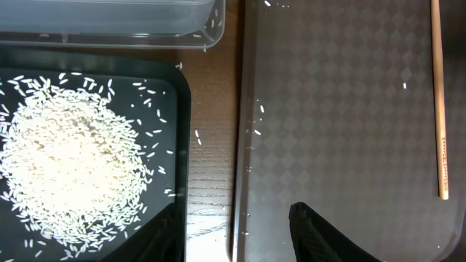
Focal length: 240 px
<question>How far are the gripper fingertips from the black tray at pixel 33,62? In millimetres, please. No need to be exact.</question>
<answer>187</answer>
